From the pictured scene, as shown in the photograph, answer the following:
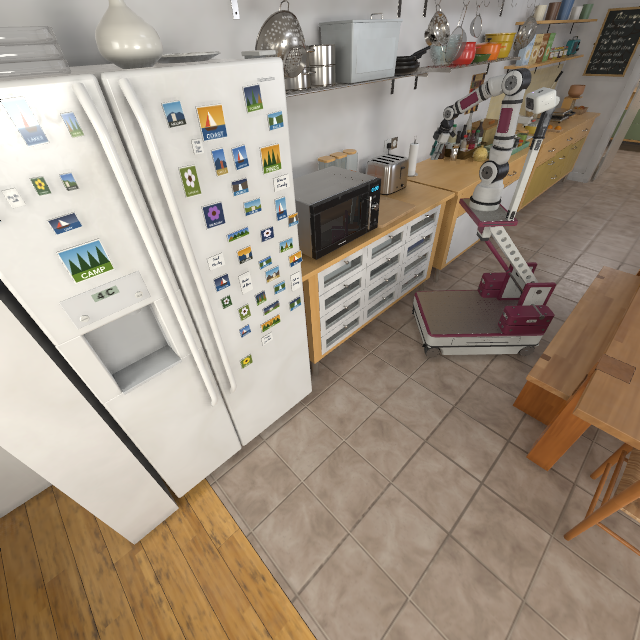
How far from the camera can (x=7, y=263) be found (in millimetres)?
782

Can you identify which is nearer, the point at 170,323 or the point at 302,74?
the point at 170,323

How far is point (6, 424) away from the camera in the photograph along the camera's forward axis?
36.96 inches

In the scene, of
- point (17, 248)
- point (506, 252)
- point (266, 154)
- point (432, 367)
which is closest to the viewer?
point (17, 248)

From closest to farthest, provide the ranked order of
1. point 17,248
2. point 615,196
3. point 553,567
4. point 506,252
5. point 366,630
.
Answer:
point 17,248
point 366,630
point 553,567
point 506,252
point 615,196

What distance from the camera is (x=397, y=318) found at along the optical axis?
2757 mm

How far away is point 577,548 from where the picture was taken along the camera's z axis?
1.499m

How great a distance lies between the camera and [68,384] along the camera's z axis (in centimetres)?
101.1

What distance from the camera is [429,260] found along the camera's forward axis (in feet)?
8.995

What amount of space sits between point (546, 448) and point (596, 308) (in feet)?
3.338

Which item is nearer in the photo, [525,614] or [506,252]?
[525,614]

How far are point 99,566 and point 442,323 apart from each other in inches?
92.83

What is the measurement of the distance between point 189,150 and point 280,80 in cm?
38.6

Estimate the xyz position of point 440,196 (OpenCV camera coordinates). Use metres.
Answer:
(0.890, -0.912, 2.405)

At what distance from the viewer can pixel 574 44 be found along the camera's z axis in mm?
4037

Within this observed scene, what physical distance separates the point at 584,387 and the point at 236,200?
63.48 inches

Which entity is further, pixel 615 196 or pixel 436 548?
pixel 615 196

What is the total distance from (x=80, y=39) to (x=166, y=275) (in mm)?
999

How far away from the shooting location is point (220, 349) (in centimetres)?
131.7

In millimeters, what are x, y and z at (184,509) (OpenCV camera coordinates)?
(-703, 983, 1689)

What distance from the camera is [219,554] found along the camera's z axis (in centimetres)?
153.5

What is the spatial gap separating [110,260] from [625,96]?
246.49 inches

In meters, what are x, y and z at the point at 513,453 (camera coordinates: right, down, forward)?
(1.096, 0.756, 1.845)
